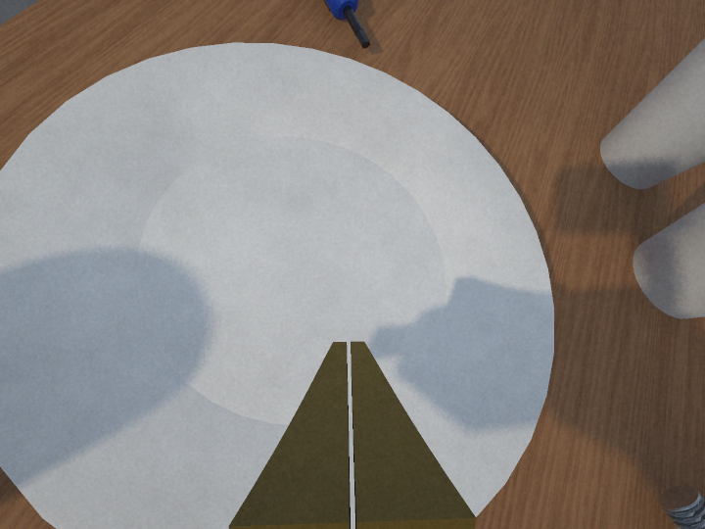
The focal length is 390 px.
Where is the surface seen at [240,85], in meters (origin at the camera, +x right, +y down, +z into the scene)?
(-0.058, -0.092, 0.202)

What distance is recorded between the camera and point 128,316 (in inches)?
6.05

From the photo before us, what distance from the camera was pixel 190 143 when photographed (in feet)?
0.617

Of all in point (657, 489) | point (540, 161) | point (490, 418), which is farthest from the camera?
point (540, 161)

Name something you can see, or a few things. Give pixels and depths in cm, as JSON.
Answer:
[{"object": "cup", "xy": [662, 128], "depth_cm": 23.0}, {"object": "plate", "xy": [245, 279], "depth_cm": 17.3}]

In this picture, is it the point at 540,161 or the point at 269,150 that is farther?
the point at 540,161

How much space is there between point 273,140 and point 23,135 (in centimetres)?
11.0

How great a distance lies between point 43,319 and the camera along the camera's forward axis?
14.0cm

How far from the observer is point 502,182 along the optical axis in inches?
8.59

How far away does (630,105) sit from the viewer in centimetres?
30.5

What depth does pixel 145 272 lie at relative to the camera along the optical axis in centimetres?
16.3

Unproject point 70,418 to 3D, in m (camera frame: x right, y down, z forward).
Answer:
(-0.094, 0.052, 0.131)

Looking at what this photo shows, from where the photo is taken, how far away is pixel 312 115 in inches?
8.33

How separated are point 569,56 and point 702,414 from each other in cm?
26.5

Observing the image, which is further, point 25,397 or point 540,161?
point 540,161

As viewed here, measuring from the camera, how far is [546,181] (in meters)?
0.250

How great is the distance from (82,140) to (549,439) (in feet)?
0.818

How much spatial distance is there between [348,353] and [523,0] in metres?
0.330
